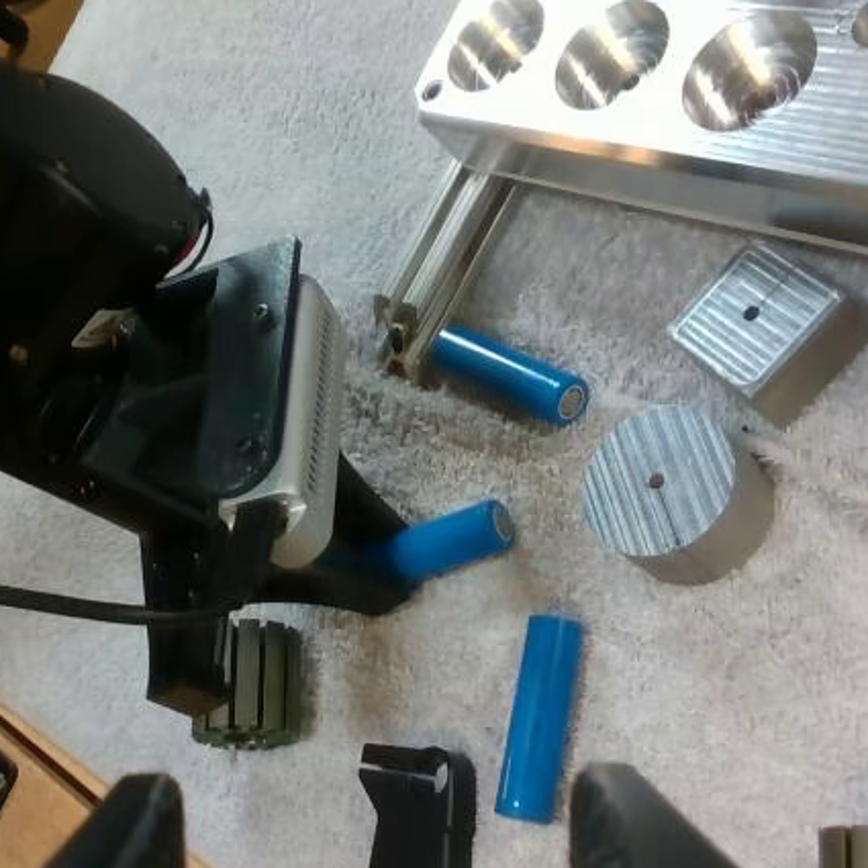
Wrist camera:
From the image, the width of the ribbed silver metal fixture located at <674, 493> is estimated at 5.6 centimeters.
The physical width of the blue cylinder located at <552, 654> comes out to 1.8 centimeters.
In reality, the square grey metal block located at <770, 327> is 4.5 centimeters wide.
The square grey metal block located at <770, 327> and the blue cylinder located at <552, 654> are 12.0 centimeters apart.
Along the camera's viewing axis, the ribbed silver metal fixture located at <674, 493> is 37.3 centimeters out.
